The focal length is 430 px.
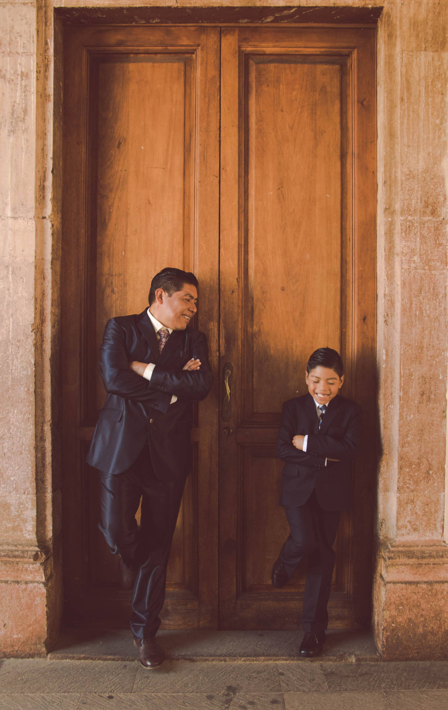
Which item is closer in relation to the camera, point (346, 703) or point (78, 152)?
point (346, 703)

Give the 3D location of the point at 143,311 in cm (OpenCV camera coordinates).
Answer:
(-47, -25, 251)

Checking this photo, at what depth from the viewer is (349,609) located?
110 inches

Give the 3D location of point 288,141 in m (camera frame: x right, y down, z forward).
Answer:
(0.42, -1.38, 2.77)

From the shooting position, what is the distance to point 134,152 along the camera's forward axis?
277cm

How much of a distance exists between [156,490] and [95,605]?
103 cm

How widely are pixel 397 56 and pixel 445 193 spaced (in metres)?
0.85

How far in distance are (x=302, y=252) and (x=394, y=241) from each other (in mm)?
558

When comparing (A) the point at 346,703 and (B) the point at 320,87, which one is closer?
(A) the point at 346,703

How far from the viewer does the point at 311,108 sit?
9.09 ft

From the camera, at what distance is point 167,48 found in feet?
8.98

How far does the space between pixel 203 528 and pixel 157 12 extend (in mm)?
3239

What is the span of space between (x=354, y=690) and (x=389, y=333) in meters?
1.99

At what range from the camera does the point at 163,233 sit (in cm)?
278

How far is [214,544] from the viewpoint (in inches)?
110

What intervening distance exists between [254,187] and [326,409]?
4.90ft

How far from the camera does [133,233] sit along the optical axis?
2.78 m

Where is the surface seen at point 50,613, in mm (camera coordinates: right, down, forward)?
(-1044, 1554, 2568)

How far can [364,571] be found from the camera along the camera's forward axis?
2.79 meters

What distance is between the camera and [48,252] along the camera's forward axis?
261 centimetres
